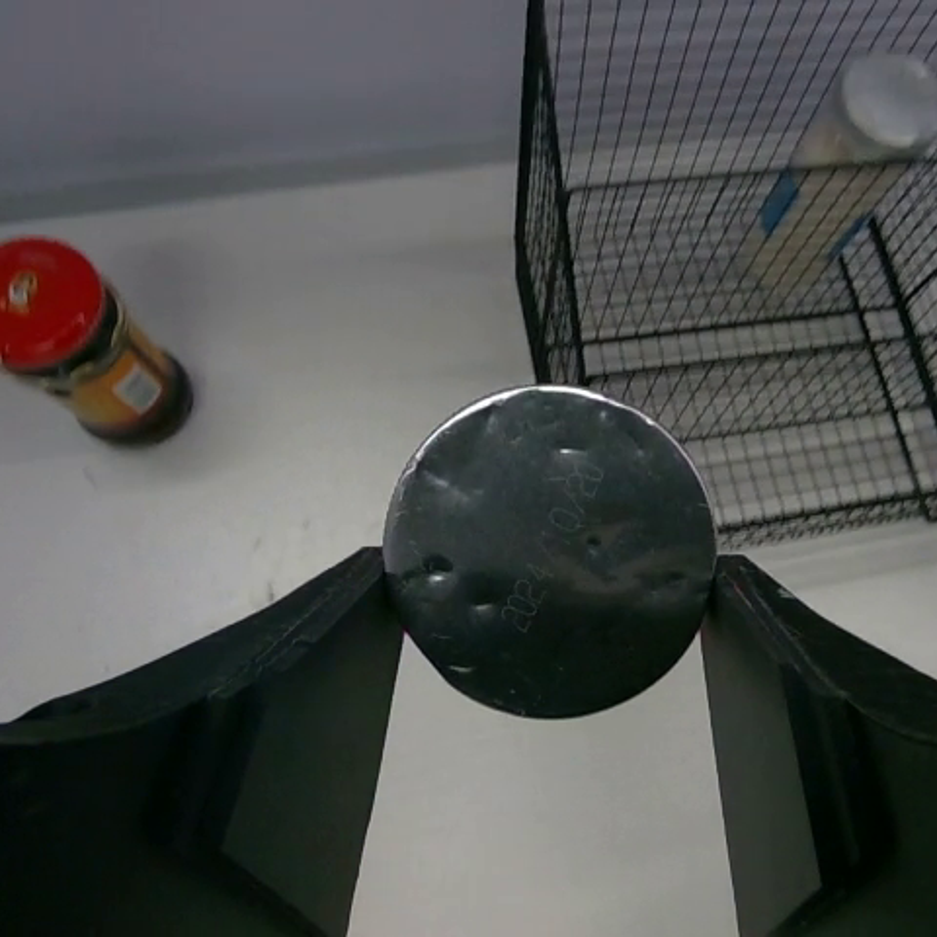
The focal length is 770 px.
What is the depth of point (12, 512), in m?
0.451
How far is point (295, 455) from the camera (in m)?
0.480
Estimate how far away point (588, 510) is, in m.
0.131
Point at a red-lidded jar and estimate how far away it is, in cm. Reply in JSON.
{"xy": [41, 317], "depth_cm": 35.2}
